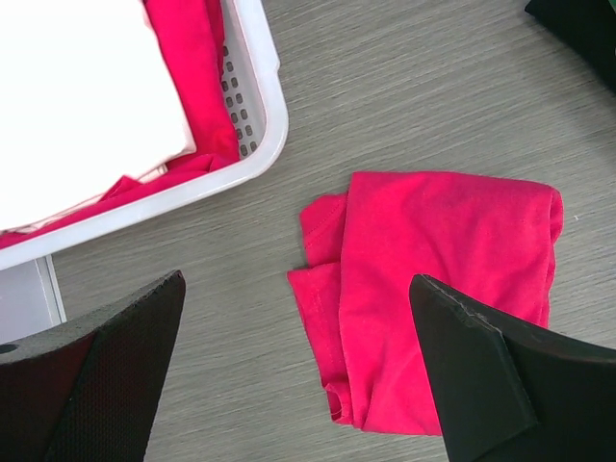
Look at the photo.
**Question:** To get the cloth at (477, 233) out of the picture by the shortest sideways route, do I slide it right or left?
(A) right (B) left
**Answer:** (A)

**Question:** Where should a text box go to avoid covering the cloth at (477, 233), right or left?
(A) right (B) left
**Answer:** (B)

